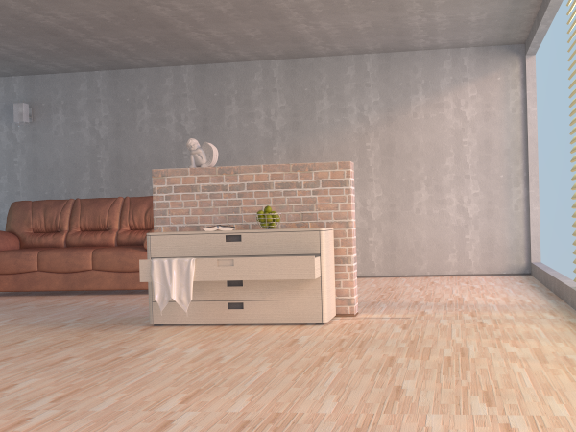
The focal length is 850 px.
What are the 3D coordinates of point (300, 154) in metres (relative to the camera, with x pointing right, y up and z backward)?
(0.15, 0.69, -9.54)

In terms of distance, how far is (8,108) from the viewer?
1023 cm

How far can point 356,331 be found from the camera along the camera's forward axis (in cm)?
502

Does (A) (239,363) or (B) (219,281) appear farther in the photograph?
(B) (219,281)

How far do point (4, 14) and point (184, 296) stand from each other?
11.2 ft

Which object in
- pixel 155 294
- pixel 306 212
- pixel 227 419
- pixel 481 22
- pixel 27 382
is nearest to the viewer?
pixel 227 419

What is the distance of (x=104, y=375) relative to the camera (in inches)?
150

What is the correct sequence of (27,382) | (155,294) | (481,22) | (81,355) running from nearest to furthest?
(27,382), (81,355), (155,294), (481,22)

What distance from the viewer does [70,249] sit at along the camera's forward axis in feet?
27.1

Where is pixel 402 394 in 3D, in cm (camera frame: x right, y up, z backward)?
(44, -68, -322)

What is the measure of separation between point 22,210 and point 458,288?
4654mm

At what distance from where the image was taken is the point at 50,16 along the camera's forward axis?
24.1ft

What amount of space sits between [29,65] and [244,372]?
6.79 m

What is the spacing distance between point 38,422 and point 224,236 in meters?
2.63

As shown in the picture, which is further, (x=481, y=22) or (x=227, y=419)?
(x=481, y=22)

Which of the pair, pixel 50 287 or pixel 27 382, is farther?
pixel 50 287

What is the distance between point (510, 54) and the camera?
911 centimetres

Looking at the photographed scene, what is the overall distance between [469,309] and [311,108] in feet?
13.6

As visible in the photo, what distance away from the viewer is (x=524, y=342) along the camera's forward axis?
440 centimetres

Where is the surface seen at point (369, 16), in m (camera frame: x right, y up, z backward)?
(0.73, 1.79, -7.66)

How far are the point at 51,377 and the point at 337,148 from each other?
6.06 metres

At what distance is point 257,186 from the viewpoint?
19.3 feet

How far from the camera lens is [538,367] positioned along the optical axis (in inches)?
145
